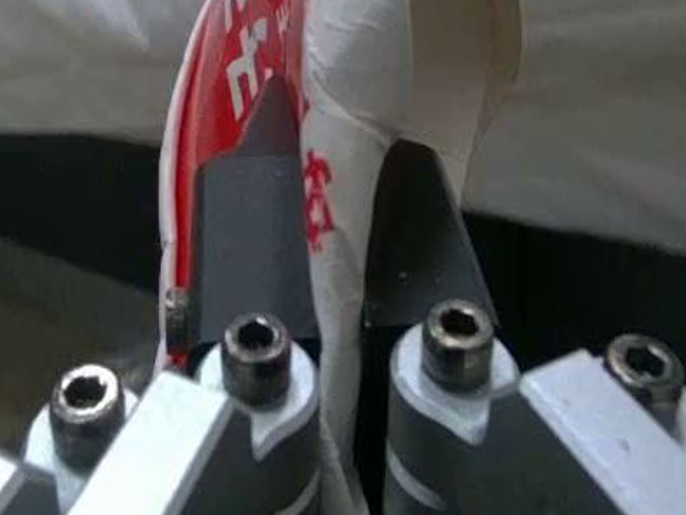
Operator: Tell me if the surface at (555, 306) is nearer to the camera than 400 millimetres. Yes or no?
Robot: No
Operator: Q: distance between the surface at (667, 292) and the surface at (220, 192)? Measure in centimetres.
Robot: Looks like 42.4 centimetres.
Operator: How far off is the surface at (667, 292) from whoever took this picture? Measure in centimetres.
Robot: Depth: 49.5 centimetres.
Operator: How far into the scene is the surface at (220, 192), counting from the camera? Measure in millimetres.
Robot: The depth is 117 millimetres.
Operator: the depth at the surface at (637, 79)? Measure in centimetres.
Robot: The camera is 40.4 centimetres from the surface at (637, 79).
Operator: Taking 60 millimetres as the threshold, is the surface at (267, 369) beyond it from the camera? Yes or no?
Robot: Yes
